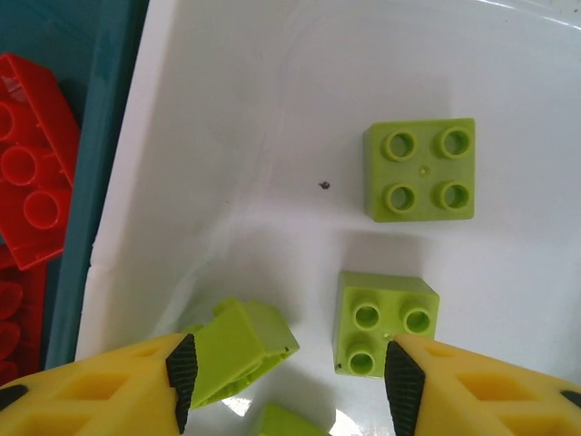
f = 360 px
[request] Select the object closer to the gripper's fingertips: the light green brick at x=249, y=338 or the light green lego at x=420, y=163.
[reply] the light green brick
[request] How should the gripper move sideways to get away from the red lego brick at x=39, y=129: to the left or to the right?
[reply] right
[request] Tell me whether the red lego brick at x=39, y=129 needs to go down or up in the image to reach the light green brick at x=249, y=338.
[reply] down
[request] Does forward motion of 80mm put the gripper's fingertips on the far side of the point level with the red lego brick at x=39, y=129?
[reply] yes
